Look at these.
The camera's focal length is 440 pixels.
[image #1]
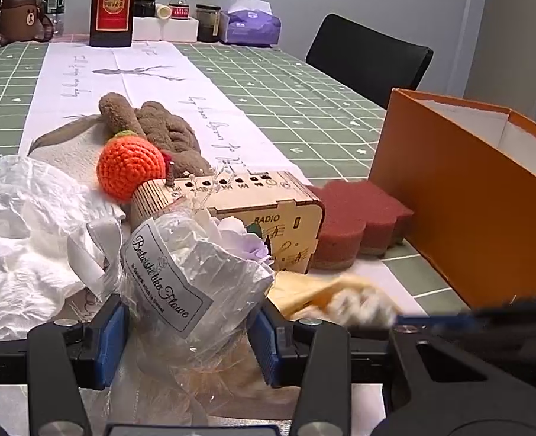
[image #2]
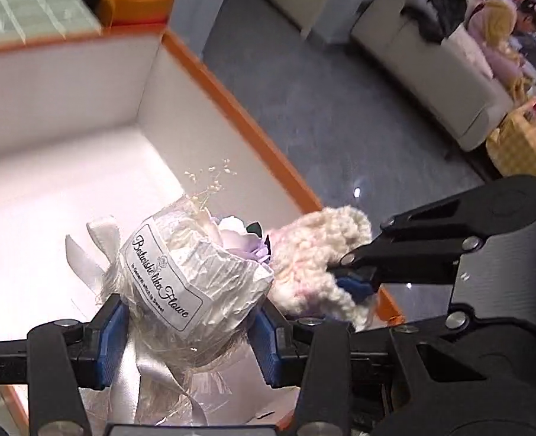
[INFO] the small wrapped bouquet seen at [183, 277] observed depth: 128 millimetres
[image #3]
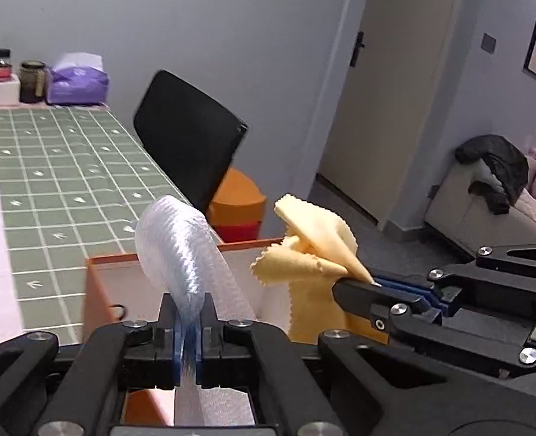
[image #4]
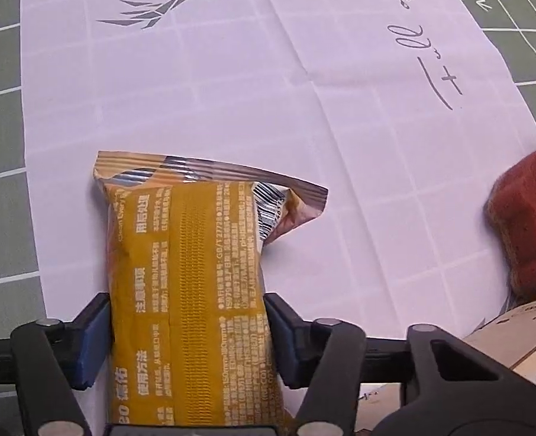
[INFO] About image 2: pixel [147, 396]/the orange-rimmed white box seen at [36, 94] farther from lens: the orange-rimmed white box seen at [36, 94]
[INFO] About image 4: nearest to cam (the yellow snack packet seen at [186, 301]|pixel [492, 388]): pixel [492, 388]
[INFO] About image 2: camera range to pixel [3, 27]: 412 millimetres
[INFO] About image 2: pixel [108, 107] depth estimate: 369 millimetres
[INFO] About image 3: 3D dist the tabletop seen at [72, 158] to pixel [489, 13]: 2331 millimetres
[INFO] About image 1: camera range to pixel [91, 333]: 104 millimetres
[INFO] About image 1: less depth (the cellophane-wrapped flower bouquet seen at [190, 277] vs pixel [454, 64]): the cellophane-wrapped flower bouquet seen at [190, 277]
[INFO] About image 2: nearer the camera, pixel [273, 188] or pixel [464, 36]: pixel [273, 188]
